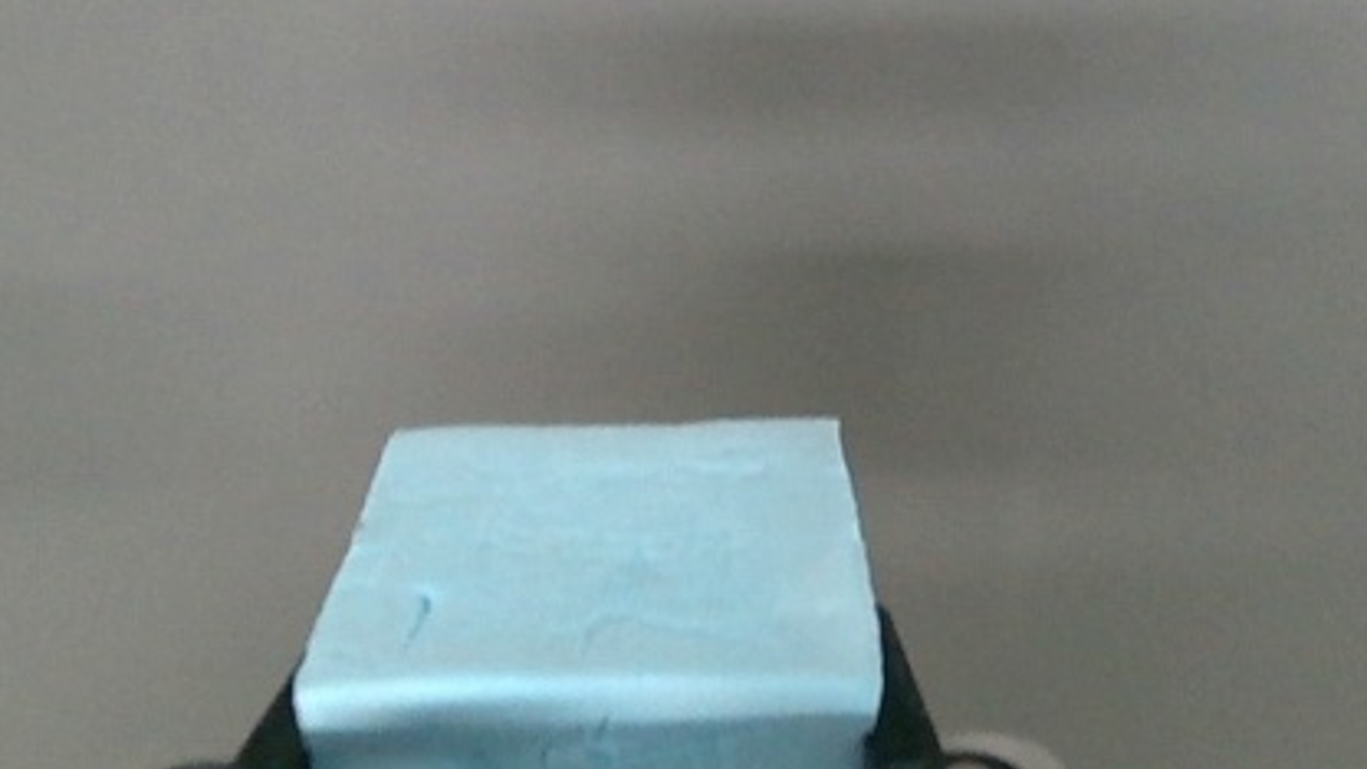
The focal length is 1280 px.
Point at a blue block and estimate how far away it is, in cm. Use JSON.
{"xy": [593, 672], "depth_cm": 12.6}
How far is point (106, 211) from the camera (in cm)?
36.9
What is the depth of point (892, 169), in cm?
38.2
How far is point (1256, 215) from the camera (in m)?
0.396
